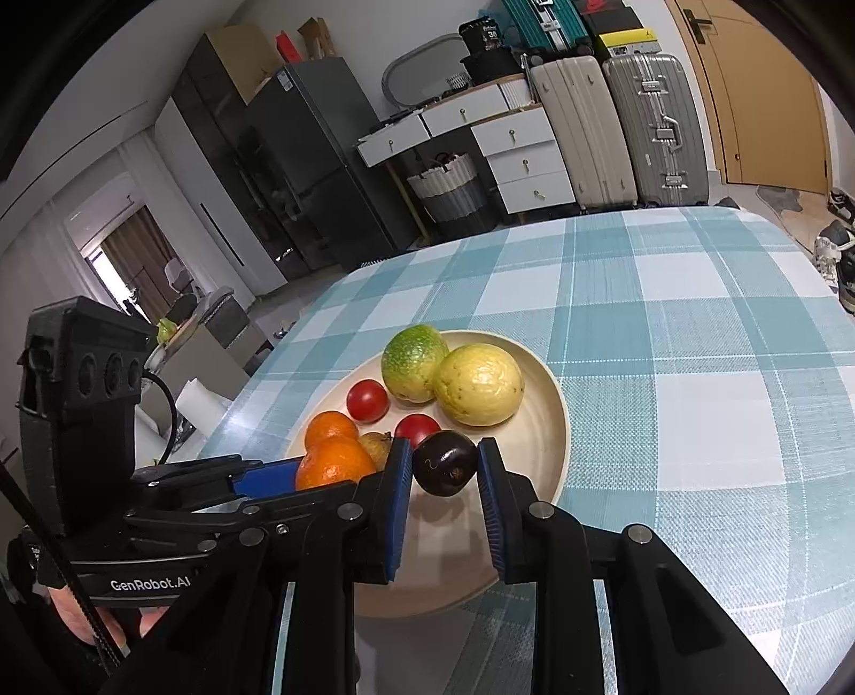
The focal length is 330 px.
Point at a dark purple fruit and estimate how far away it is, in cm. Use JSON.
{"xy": [446, 462], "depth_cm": 11.6}
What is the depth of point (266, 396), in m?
0.370
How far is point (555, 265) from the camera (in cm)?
30.1
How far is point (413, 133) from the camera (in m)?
1.258
